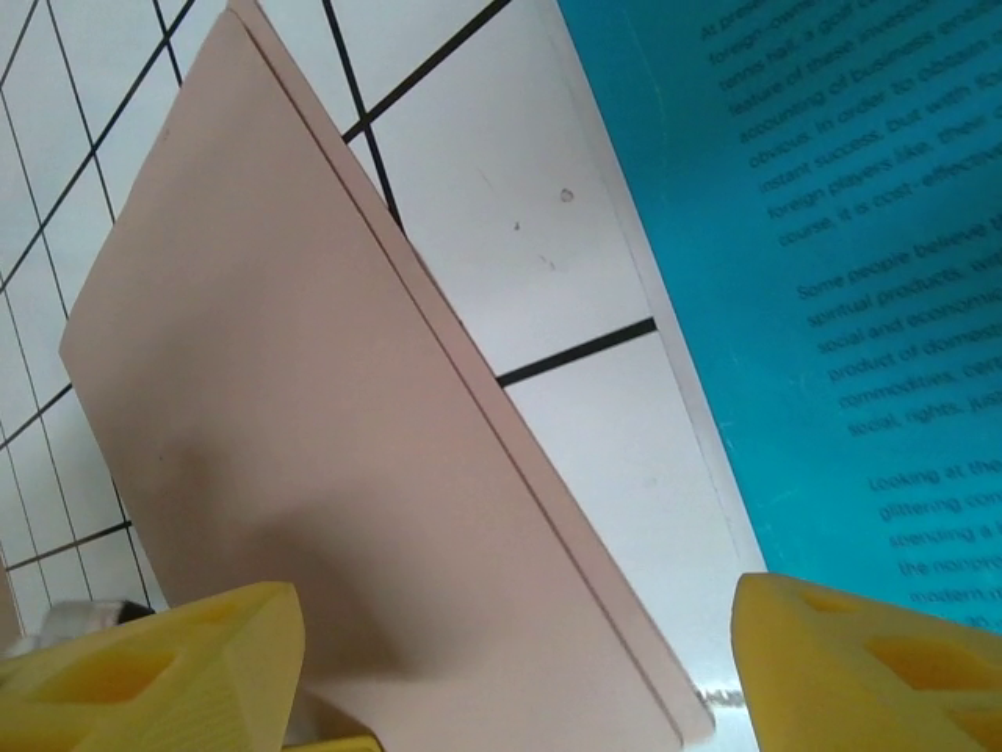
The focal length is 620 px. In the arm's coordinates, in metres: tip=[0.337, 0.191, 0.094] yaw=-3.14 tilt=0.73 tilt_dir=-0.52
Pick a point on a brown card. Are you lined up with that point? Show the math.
Brown card: pixel (304, 423)
Going straight down, the gripper lands at: (707, 484)
Gap right in the image ≈ -0.165 m
Gap up in the image ≈ -0.001 m
Image right, in the arm's axes = (cos(yaw), sin(yaw)) = (cos(-3.14), sin(-3.14)) = (-1.000, -0.002)
Image up, in the arm's axes = (-sin(yaw), cos(yaw)) = (0.002, -1.000)
Move = gap right * image right + gap up * image up = -0.165 * (-1.000, -0.002) + (-0.001) * (0.002, -1.000) = (0.165, 0.001) m
New position = tip + move = (0.337, 0.191) + (0.165, 0.001) = (0.502, 0.192) m
Length of the move = sqrt(0.165^2 + 0.001^2) = 0.165 m
Lined up (within 0.02 m)? 0.165 >= 0.02, so no
